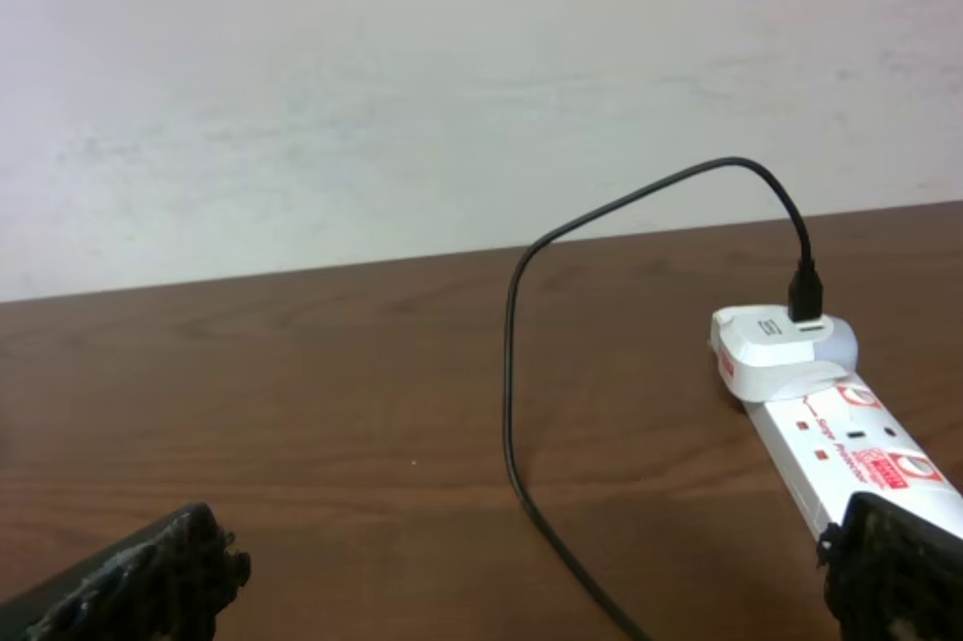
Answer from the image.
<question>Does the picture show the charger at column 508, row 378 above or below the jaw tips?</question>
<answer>above</answer>
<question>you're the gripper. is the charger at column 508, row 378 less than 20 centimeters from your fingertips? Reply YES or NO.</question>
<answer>NO</answer>
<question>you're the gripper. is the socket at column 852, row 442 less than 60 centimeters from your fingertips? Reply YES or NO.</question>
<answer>YES</answer>
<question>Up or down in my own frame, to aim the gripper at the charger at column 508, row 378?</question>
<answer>down</answer>
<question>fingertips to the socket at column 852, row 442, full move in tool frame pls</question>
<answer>right: 16.4 centimeters / down: 10.1 centimeters / forward: 17.9 centimeters</answer>
